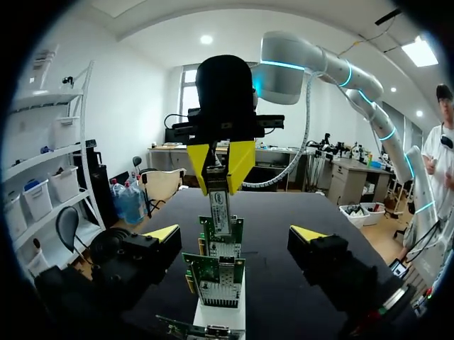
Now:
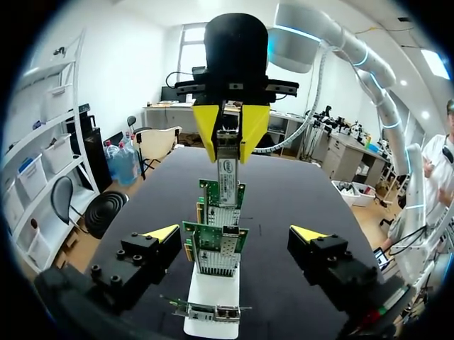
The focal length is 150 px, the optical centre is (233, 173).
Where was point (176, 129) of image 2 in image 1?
[181, 171]
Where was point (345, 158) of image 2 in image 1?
[349, 181]
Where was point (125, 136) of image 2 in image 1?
[131, 176]
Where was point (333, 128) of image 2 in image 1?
[334, 154]
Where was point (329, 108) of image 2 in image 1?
[328, 135]
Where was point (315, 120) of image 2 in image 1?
[316, 150]
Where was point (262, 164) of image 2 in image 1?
[267, 201]
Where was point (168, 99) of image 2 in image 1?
[172, 141]
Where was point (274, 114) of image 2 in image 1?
[275, 150]
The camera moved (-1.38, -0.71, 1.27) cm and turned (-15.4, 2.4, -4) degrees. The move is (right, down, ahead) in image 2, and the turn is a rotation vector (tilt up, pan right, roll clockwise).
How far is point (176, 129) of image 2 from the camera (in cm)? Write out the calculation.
Match in image 1: (181, 171)
Lens distortion: too large to triangulate
Depth by eye ~ 130.3 cm
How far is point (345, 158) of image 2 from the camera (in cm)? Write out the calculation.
Match in image 1: (349, 181)
Lens distortion: too large to triangulate
Depth by eye ~ 150.6 cm
